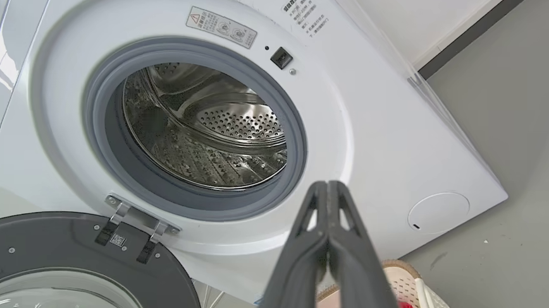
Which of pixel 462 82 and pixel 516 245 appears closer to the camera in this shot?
pixel 516 245

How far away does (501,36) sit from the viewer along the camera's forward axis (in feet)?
2.640

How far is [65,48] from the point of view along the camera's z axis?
0.449m

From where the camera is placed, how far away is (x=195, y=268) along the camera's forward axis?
0.687 metres

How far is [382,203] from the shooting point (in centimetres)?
53.3

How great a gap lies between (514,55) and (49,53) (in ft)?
3.115

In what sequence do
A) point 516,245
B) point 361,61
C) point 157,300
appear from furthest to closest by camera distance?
point 157,300 > point 516,245 > point 361,61

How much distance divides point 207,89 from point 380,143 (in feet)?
1.853

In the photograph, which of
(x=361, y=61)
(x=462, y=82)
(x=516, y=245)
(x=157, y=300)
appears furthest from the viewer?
(x=462, y=82)

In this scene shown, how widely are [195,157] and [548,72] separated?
888 mm

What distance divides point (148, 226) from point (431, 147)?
53.0cm

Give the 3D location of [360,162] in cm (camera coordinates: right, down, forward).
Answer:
(13.5, 1.3, 48.5)

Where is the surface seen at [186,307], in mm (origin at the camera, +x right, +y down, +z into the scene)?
(-165, 289, 597)

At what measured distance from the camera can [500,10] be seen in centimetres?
82.8

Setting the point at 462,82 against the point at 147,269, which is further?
the point at 462,82

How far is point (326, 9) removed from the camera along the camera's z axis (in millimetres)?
365

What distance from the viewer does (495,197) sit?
50.6 cm

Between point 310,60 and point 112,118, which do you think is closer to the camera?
point 310,60

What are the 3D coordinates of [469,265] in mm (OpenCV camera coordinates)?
(361, 208, 523)

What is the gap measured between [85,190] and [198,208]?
7.65 inches

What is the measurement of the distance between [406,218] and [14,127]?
0.650 m

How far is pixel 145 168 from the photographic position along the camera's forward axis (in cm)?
61.7

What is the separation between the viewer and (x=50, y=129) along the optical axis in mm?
534
